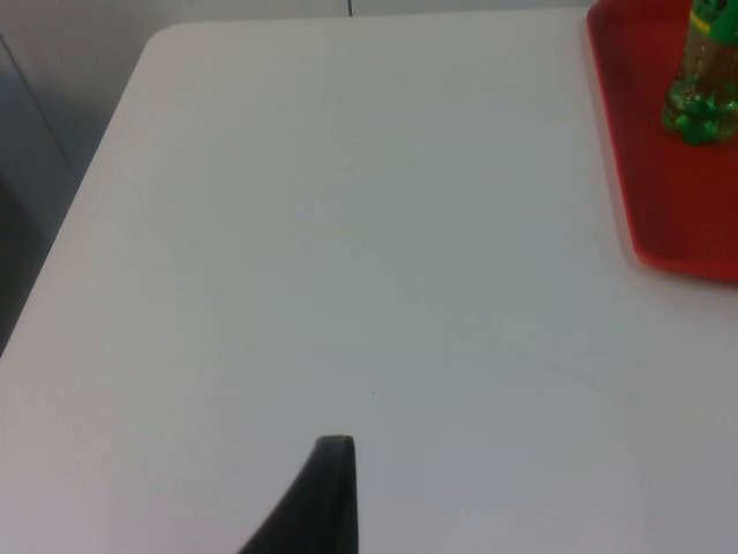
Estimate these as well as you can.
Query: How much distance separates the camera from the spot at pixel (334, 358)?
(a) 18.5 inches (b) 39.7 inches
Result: a
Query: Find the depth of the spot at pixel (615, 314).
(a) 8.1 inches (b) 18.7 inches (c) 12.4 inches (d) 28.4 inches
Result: b
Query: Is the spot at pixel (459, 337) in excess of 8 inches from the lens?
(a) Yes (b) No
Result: a
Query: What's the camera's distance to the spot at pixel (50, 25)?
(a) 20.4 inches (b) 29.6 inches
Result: b
